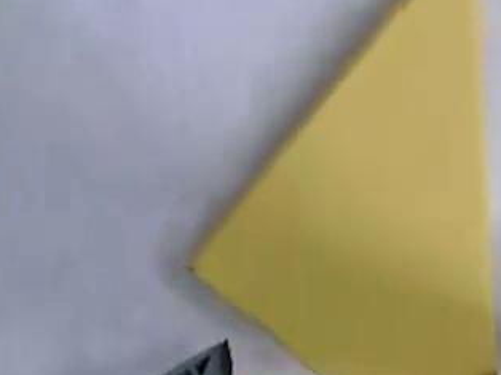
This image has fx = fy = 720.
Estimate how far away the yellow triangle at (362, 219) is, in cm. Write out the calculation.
Physical size ≈ 4.5 cm
Edge pixels: (217, 227), (486, 214)
Size in pixels = √((486 − 217)² + (227 − 214)²) = 269 px
Depth = focal length × physical size ÷ size in pixels = 720 × 4.5 ÷ 269 = 12.0 cm
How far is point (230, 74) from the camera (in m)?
0.122
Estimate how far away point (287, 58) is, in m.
0.121
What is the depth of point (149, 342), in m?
0.132
